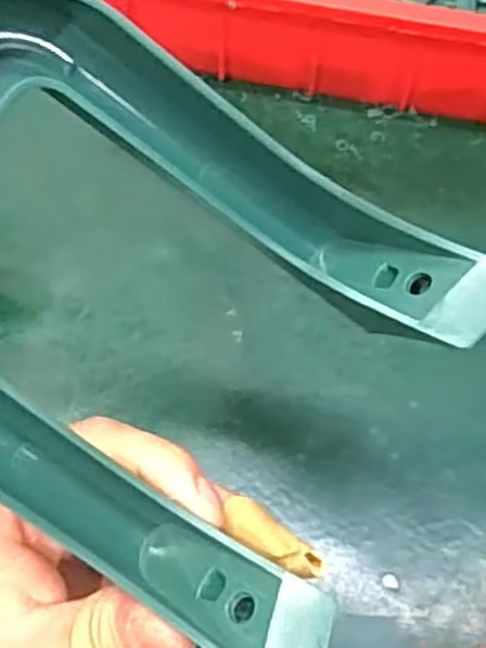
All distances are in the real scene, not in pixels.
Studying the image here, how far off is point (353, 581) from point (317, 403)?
75 mm

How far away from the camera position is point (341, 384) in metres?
0.37

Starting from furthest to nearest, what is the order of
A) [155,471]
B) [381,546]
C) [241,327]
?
[241,327]
[381,546]
[155,471]

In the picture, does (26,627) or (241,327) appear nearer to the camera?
(26,627)

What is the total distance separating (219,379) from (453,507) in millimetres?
111

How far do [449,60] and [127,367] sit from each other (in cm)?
20.6

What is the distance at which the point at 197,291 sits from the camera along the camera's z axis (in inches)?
15.21

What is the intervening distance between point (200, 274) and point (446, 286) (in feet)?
0.58

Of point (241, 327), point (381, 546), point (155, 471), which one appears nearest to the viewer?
point (155, 471)

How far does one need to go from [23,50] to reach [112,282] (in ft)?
0.61

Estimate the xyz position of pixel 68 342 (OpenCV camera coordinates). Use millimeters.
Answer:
(-78, 8, 373)

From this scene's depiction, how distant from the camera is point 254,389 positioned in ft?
1.20

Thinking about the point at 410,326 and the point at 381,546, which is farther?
the point at 381,546

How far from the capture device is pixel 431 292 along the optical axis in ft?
0.76

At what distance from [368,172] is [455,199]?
0.143ft

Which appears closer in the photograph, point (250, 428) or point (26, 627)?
point (26, 627)

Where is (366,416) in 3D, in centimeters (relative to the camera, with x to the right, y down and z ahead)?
(5.3, 4.0, 36.3)

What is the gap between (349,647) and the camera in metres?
0.33

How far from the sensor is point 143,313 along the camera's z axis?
0.38m

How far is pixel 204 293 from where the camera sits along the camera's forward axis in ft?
1.26

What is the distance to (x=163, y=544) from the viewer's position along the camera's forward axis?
233 millimetres

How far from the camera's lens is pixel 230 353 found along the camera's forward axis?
373 mm

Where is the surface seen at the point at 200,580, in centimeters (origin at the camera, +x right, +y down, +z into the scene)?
(-1.1, 6.7, 22.1)
